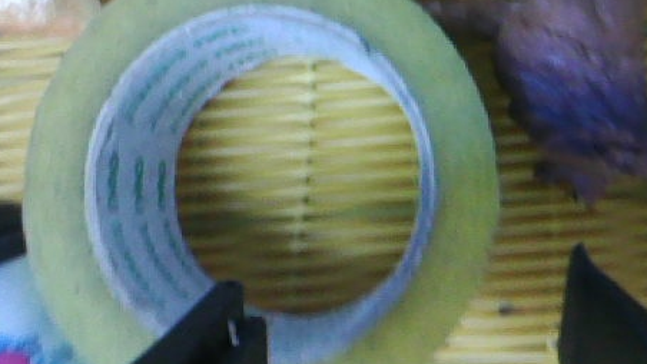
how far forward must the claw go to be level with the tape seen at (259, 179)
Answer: 0.100 meters.
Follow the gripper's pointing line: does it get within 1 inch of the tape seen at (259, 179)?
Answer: No.
